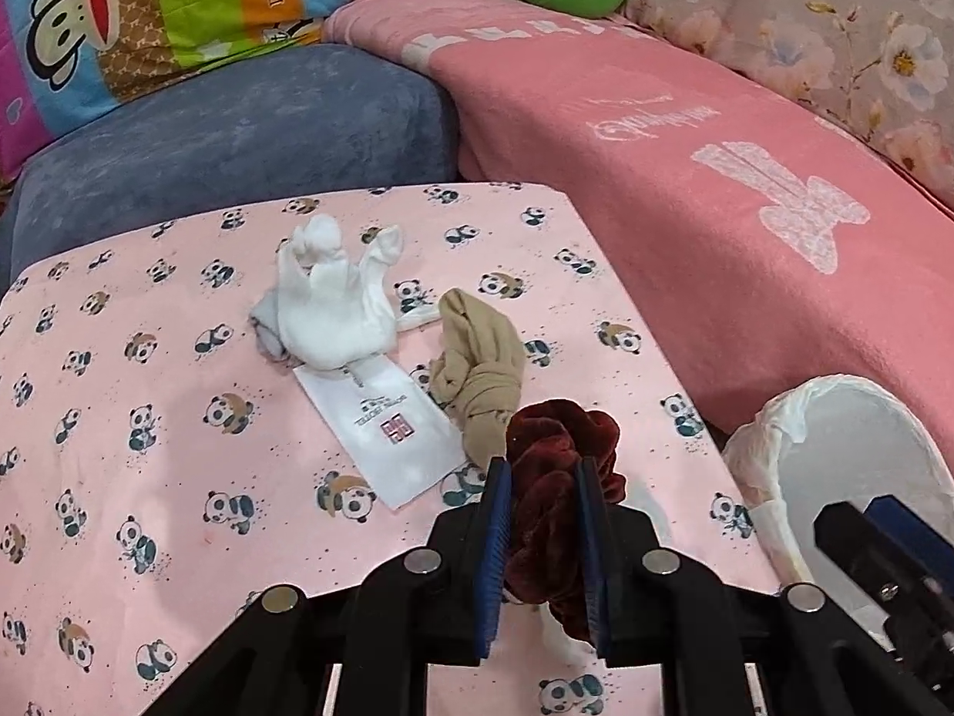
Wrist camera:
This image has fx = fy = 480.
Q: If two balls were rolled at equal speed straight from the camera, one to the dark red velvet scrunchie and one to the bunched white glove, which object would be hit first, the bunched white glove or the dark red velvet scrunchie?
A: the dark red velvet scrunchie
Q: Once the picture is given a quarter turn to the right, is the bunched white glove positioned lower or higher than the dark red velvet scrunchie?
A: higher
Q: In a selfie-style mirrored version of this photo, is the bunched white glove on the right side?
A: yes
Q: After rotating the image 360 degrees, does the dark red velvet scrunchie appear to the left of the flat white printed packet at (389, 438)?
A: no
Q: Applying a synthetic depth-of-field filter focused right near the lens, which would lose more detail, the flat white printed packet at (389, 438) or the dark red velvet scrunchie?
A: the flat white printed packet
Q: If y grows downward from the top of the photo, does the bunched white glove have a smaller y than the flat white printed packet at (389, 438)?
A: yes
